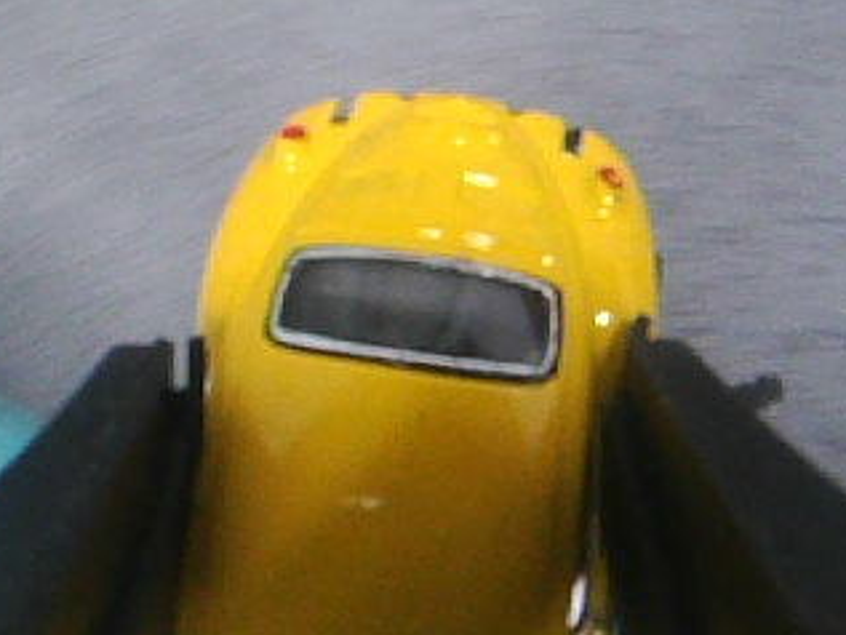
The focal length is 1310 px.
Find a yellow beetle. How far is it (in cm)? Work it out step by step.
Position in the image: (420, 430)
Edges: (201, 449), (594, 491)
Span in pixels = √((594 − 201)² + (491 − 449)²) = 395 px
Actual span ≈ 3.4 cm
Distance from the camera = focal length × actual span / span in pixels = 1310 × 3.4 / 395 = 11.3 cm
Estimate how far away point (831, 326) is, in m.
0.310
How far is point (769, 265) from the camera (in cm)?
31.8
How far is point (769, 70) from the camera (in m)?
0.335
